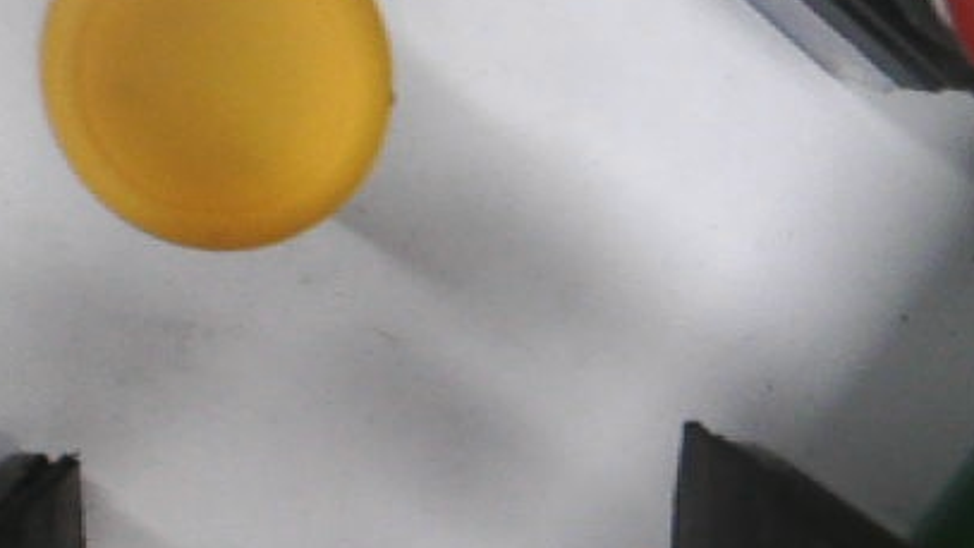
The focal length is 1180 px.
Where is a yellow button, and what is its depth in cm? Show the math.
Pixel: (216, 44)
Edges: (44, 70), (391, 70)
Size in the image = 391 - 44 = 347 px
Real size ≈ 3.7 cm
Distance = focal length * real size / size in the image = 1180 * 3.7 / 347 = 12.6 cm
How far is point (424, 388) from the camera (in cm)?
21.8
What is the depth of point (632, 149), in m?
0.211
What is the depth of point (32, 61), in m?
0.198
